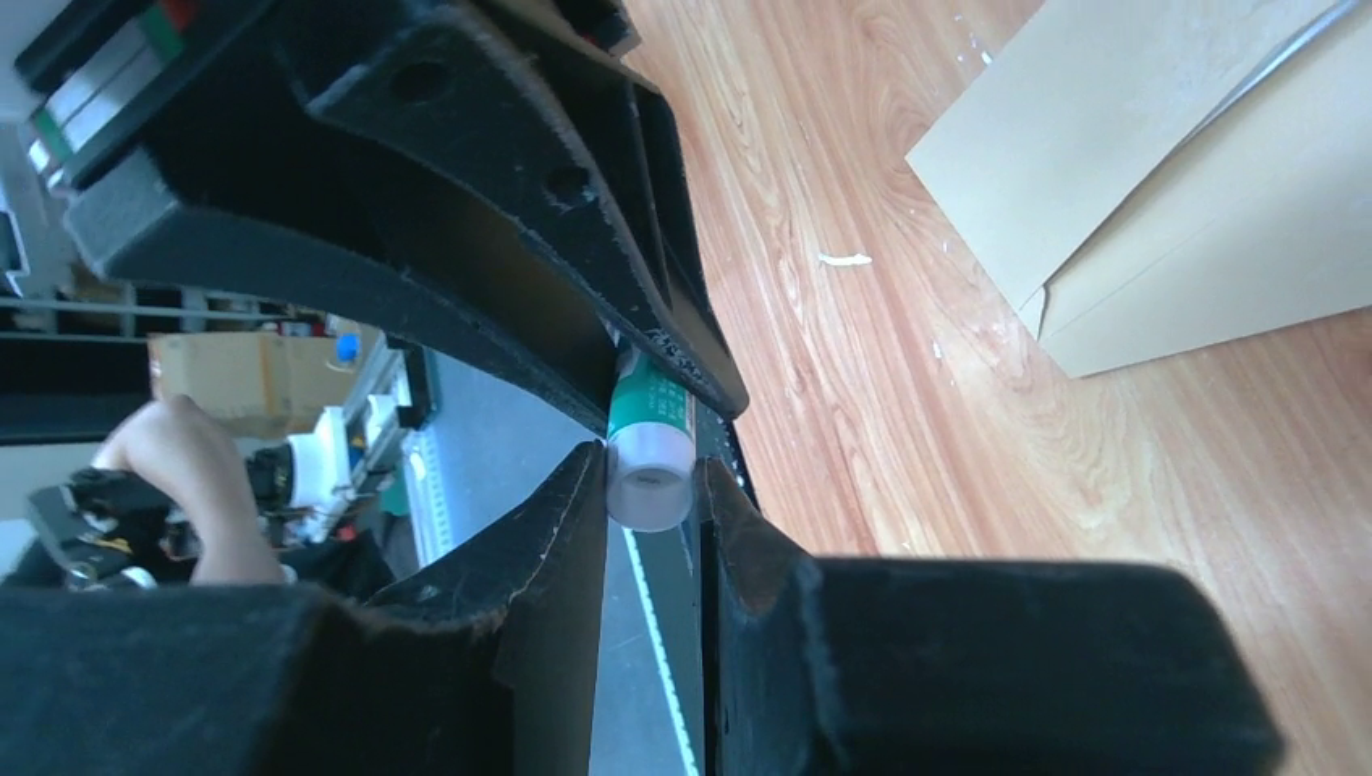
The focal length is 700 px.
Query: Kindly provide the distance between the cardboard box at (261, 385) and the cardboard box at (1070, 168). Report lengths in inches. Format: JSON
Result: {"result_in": 159.7}
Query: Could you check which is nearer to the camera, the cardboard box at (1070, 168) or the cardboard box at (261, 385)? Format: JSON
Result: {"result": "cardboard box at (1070, 168)"}
